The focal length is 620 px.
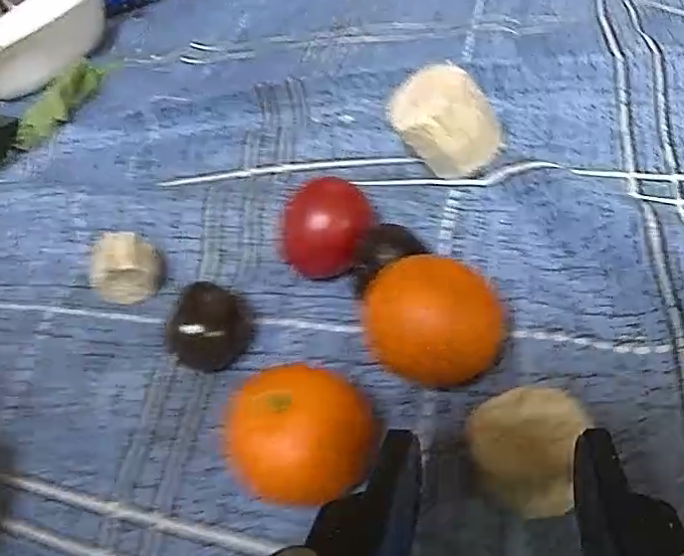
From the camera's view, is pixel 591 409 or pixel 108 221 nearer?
pixel 591 409

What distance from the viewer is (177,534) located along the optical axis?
151 mm

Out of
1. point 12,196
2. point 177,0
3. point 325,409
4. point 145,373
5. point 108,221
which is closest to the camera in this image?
point 325,409

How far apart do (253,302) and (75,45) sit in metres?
0.330

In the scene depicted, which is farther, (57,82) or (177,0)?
(177,0)

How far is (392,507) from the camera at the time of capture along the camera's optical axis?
9.3 centimetres

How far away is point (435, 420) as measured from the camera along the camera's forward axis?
0.499ft

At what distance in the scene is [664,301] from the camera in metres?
0.150

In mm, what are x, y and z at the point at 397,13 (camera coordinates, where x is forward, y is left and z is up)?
(337, -26, 153)

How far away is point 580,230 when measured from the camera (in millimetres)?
177

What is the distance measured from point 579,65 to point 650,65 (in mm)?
31

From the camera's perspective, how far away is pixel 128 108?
1.088ft

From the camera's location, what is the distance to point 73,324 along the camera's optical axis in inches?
8.68

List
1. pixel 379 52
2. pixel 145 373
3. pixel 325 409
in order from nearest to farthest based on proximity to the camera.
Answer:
pixel 325 409, pixel 145 373, pixel 379 52

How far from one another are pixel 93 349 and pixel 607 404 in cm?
16.9

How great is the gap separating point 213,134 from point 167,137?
3.0 cm

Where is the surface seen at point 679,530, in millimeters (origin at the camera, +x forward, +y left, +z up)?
(77, -49, -39)

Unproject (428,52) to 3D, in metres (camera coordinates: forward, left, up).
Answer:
(0.290, -0.039, 0.111)

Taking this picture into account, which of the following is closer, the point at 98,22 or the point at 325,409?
the point at 325,409

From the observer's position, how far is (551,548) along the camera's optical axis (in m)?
0.120

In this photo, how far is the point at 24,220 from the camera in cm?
26.4

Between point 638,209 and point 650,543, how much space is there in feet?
0.387

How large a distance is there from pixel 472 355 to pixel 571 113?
0.130 meters
